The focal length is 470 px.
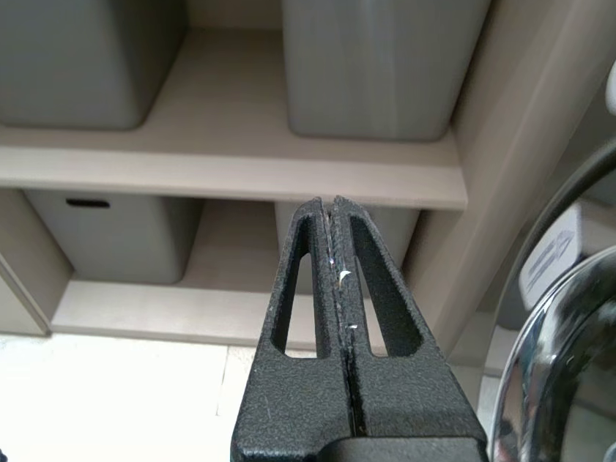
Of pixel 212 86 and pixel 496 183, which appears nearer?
pixel 496 183

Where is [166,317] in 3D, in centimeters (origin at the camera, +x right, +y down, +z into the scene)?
(-29.0, 17.7, 95.9)

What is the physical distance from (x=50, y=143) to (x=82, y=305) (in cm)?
40.9

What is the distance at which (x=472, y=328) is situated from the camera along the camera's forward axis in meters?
0.715

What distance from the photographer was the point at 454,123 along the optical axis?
708 mm

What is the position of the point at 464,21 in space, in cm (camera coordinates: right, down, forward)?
(18.1, -24.4, 55.7)

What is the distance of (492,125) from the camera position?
0.564 m

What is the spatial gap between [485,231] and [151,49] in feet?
1.784

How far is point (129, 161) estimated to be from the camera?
0.664 m

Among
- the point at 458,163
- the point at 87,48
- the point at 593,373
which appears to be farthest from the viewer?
the point at 458,163

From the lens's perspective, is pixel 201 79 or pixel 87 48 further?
pixel 201 79

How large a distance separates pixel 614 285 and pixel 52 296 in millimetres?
929

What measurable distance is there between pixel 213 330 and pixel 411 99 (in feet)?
1.915

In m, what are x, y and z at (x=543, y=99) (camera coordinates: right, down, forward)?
(0.224, -0.126, 0.459)

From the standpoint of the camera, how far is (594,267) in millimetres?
364

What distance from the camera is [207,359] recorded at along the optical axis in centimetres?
93.7

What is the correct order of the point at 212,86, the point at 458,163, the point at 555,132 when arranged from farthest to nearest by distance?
1. the point at 212,86
2. the point at 458,163
3. the point at 555,132

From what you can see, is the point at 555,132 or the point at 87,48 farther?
the point at 87,48

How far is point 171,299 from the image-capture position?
0.987 m

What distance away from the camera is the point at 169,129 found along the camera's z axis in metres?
0.710

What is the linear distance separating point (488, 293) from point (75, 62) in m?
0.646

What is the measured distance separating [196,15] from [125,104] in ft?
1.085

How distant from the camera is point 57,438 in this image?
0.821m
